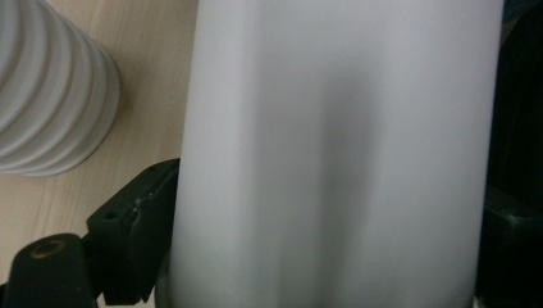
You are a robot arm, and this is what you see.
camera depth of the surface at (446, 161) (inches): 2.0
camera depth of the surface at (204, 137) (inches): 2.3
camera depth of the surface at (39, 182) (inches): 6.2
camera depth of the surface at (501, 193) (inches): 2.5
